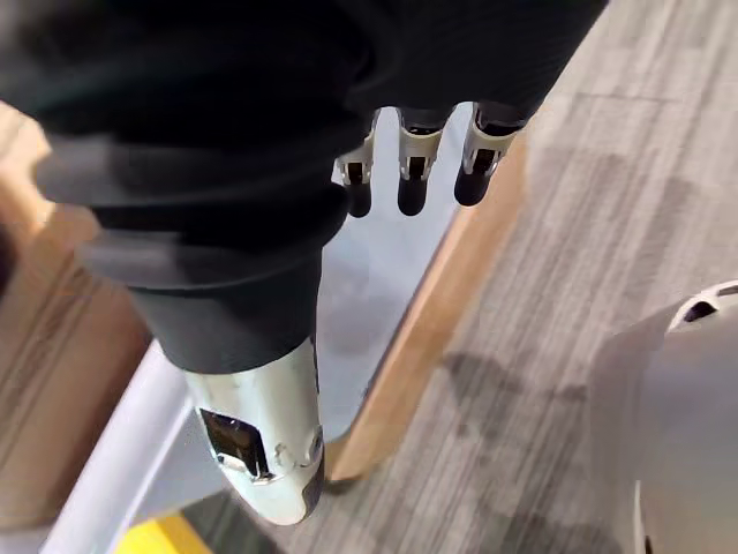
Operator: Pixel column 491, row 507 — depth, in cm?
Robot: 49.7 cm.
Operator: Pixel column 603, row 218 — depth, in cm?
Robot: 54.5 cm.
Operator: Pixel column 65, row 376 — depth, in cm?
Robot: 16.1 cm.
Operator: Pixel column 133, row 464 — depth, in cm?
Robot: 14.2 cm.
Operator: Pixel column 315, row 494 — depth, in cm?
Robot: 10.6 cm.
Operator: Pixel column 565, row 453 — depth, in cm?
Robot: 48.2 cm.
